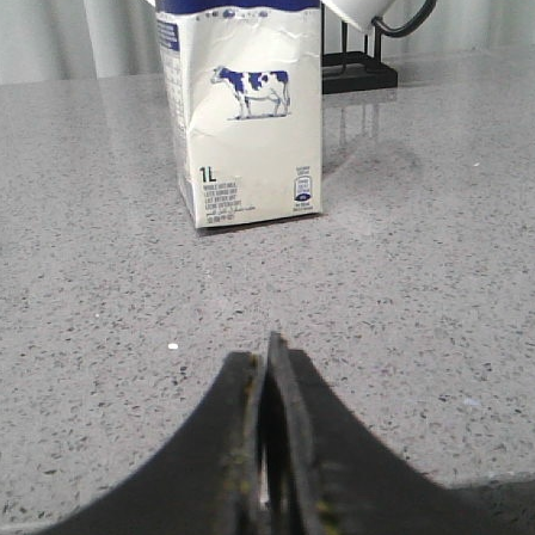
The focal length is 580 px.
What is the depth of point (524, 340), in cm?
22.6
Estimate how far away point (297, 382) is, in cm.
10.2
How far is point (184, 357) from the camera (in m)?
0.230
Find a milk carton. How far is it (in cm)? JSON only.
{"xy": [239, 53], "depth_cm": 28.2}
